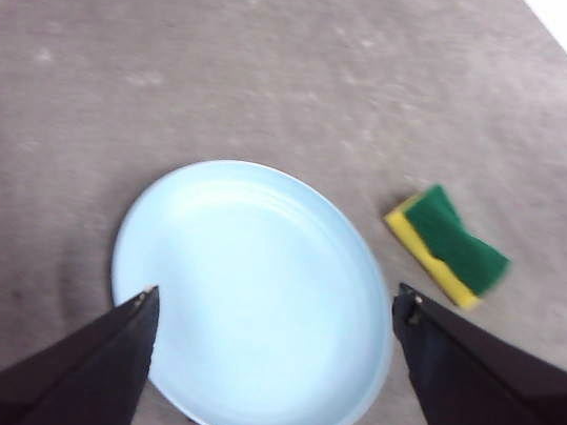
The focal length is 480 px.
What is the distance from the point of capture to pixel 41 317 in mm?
282

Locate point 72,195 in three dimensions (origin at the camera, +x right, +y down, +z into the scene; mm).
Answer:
(-146, -12, 330)

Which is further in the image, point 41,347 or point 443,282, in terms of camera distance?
point 443,282

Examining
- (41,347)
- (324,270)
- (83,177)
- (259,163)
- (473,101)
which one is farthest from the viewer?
(473,101)

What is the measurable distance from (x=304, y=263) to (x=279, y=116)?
0.539 feet

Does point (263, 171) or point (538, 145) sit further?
point (538, 145)

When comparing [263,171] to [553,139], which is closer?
[263,171]

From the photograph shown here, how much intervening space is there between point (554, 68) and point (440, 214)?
0.641 metres

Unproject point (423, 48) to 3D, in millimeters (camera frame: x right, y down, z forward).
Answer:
(200, -235, 686)

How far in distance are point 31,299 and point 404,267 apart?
11.94 inches

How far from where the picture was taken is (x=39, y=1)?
0.408 meters

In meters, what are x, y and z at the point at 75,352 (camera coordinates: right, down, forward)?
(-0.040, 0.027, 0.093)

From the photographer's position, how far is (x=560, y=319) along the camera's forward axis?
1.657 feet

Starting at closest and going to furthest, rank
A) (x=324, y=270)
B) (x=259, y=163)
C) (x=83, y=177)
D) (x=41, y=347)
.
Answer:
(x=41, y=347)
(x=83, y=177)
(x=324, y=270)
(x=259, y=163)

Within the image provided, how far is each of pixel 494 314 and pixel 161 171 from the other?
13.29 inches

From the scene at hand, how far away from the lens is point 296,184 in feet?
1.308

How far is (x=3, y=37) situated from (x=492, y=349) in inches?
16.36

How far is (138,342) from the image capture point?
114mm

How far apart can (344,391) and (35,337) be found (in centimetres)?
19.7

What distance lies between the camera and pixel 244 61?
49.2 centimetres

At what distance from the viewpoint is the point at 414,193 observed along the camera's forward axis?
0.505 metres

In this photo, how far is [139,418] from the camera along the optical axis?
0.279 m

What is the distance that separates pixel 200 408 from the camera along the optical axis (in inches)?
10.92
